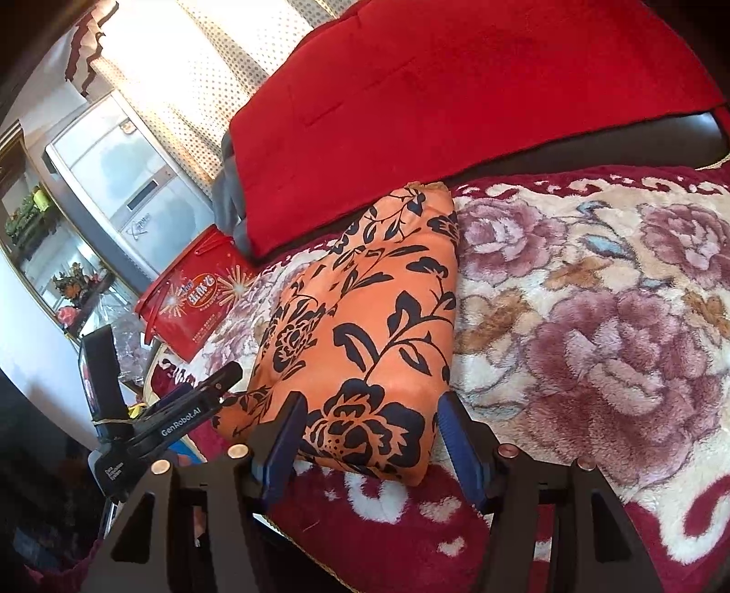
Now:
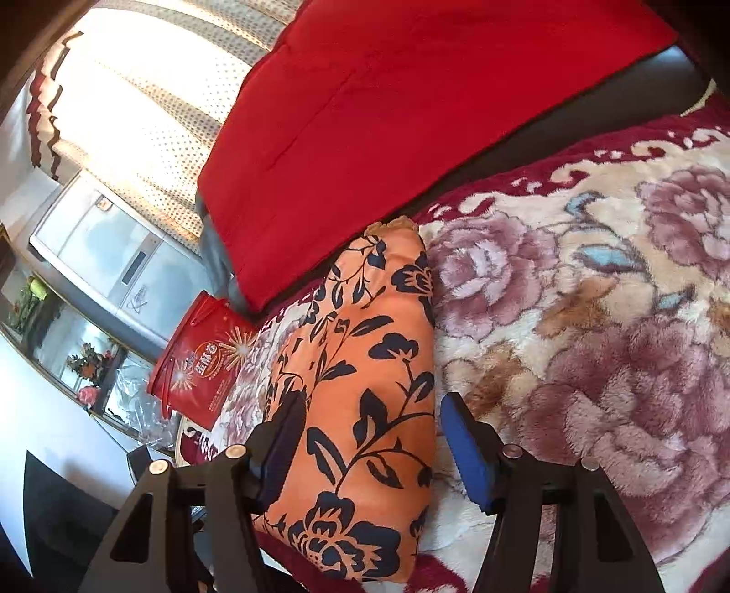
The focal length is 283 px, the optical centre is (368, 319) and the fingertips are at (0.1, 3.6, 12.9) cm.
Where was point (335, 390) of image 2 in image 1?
[371, 292]
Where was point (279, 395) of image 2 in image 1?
[289, 317]
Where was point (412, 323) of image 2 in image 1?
[444, 254]
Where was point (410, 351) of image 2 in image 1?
[442, 273]
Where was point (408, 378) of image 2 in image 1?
[439, 290]
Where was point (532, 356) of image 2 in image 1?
[538, 302]
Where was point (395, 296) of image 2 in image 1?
[431, 234]
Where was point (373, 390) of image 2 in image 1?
[409, 292]
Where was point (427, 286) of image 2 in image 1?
[456, 235]
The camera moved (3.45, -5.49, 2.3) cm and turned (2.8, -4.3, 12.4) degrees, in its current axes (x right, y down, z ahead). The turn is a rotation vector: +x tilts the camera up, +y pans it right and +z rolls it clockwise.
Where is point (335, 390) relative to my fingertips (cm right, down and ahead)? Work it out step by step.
Match in image 1: (371, 292)
Lens distortion: small
Without the rotation = (371, 292) rotated by (-2.8, 4.3, -12.4) degrees = (388, 303)
Shift in y = 303 − 390 = -87 px
Pixels from centre = 303 − 319 = -16 px
Depth = (focal length × move down − pixels from centre × move ahead) / shift = (283 × (-5.49) − (-16) × 2.3) / (-87) = (-1553.67 − (-36.8)) / (-87) = -1516.87 / (-87) = 17.4 cm
Right of the camera = (x − centre x) × depth / focal length = (335 − 368) × 17.4 / 283 = -2.0 cm
Down from the camera = (y − centre y) × depth / focal length = (390 − 319) × 17.4 / 283 = 4.4 cm
From the fingertips = (right, down, depth) − fingertips = (-2.0, 4.4, 17.4) − (0.1, 3.6, 12.9) = (-2.1, 0.8, 4.5) cm
Between the fingers? no
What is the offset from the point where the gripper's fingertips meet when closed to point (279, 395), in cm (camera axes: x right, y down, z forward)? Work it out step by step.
Match in image 1: (289, 317)
Lens distortion: too large to triangulate
Estimated depth ≈ 29.3 cm
Right of the camera ≈ -9.8 cm
Down from the camera ≈ 8.4 cm
From the fingertips = (right, down, depth) − fingertips = (-9.8, 8.4, 29.3) − (0.1, 3.6, 12.9) = (-9.9, 4.8, 16.4) cm
Between the fingers? no
